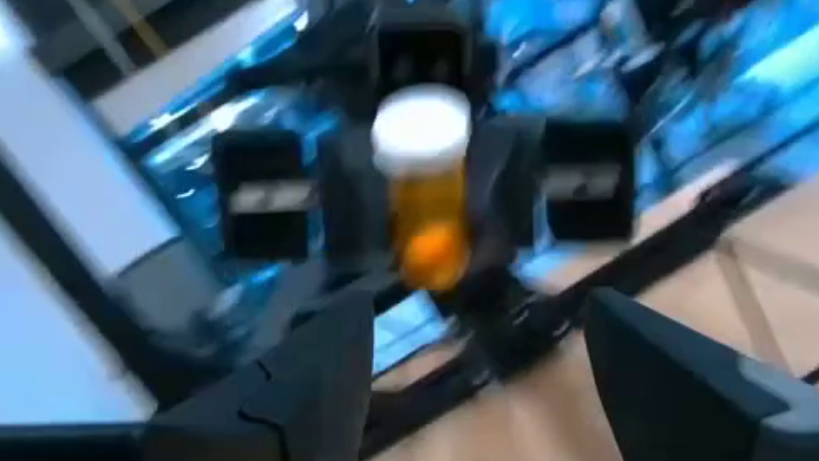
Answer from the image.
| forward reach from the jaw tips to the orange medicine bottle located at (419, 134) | 2.5 inches |
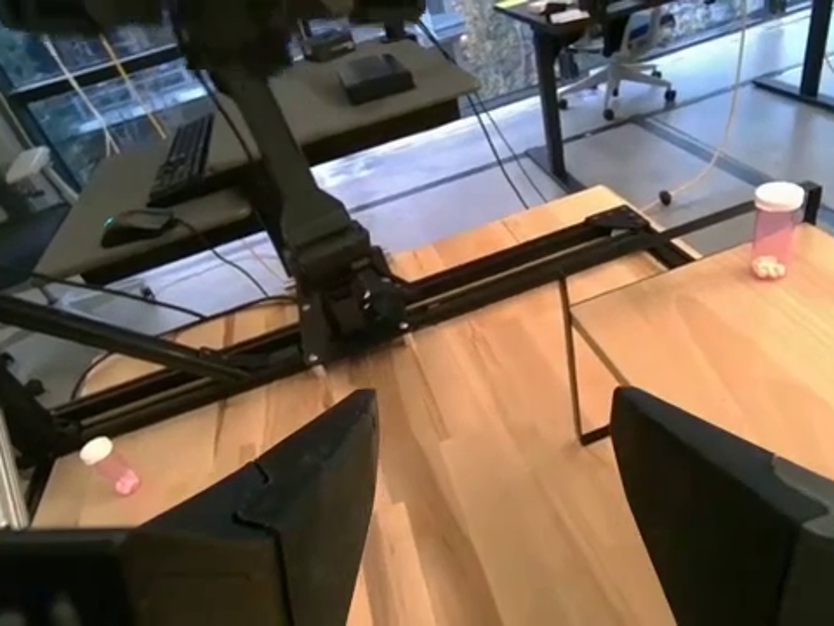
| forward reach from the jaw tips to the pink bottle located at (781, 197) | 9.9 inches |
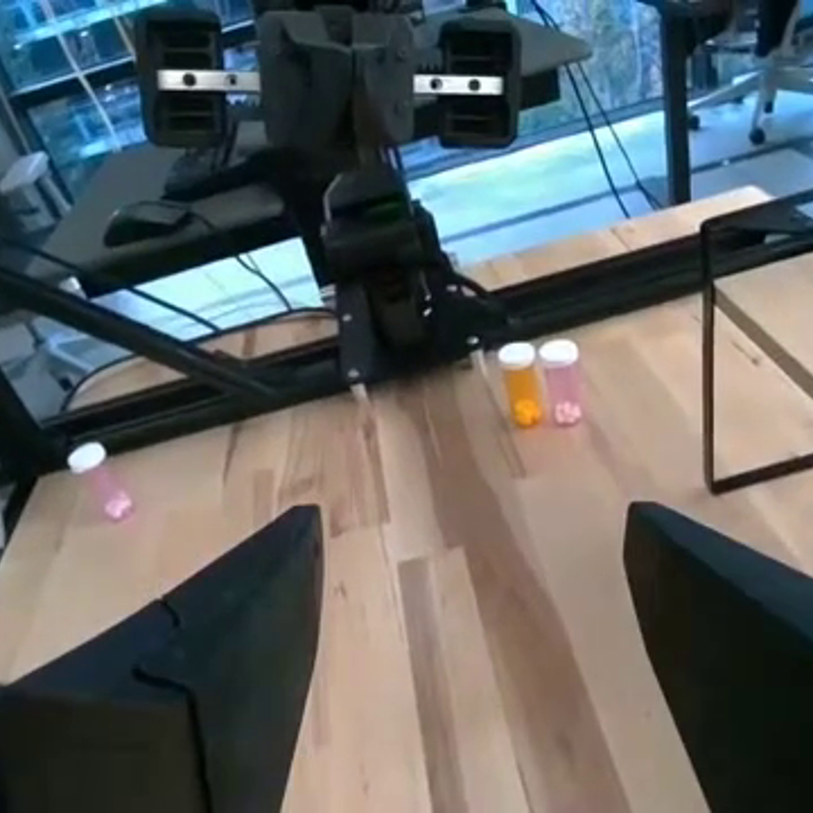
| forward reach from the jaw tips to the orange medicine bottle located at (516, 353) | 16.3 inches |
